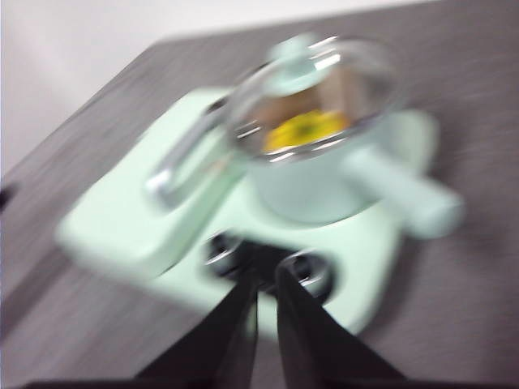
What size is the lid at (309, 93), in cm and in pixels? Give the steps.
Real size ~ 15.5 cm
Opposite edges: (230, 133), (391, 52)
Apparent size = sqrt((391 - 230)**2 + (133 - 52)**2) = 180 px
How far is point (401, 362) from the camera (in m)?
0.283
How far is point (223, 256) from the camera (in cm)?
32.0
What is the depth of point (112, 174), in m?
0.450
